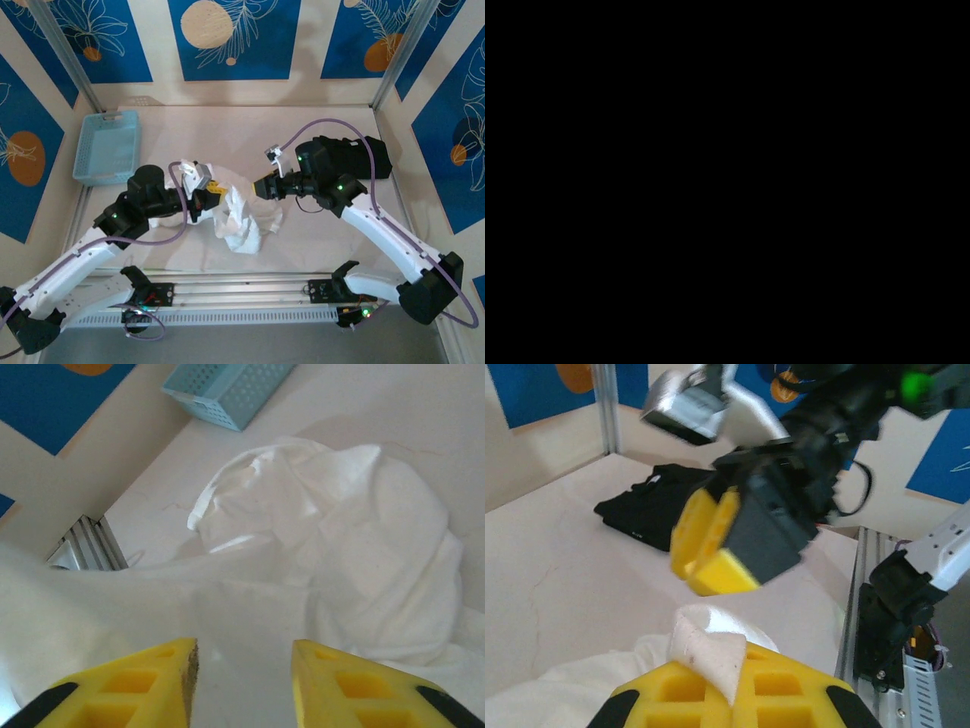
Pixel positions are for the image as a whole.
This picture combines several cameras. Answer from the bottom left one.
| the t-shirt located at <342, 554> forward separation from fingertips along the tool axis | 0.222m |
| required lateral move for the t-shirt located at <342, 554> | right |
